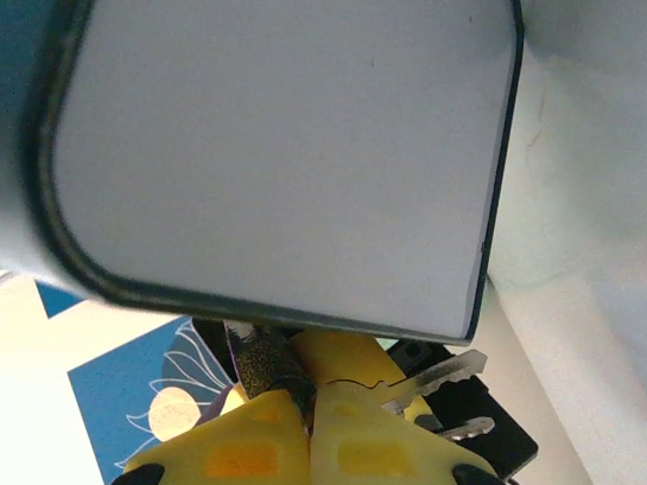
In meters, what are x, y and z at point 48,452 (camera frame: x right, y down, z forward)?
(-0.519, 0.396, 0.841)

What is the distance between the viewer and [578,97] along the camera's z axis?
0.555 feet

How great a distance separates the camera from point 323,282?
8.6cm

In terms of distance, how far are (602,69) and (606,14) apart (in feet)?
0.060

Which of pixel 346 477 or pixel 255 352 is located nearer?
pixel 346 477

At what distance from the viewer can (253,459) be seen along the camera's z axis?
7.1cm

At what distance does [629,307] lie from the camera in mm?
216

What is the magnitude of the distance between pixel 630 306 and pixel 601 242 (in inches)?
1.27

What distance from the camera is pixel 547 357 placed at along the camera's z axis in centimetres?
48.4

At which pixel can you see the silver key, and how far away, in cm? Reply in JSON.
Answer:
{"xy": [441, 377], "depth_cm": 17.2}

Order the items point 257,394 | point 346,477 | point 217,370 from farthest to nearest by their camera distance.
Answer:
point 217,370 > point 257,394 > point 346,477

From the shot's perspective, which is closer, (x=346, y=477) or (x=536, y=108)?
(x=346, y=477)

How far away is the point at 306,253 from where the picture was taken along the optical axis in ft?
0.261

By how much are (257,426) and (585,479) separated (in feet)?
2.439

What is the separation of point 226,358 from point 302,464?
0.143 metres

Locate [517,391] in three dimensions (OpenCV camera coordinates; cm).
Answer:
(27.4, 21.2, 66.8)

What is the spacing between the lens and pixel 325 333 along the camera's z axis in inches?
4.98

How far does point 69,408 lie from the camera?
0.838 metres
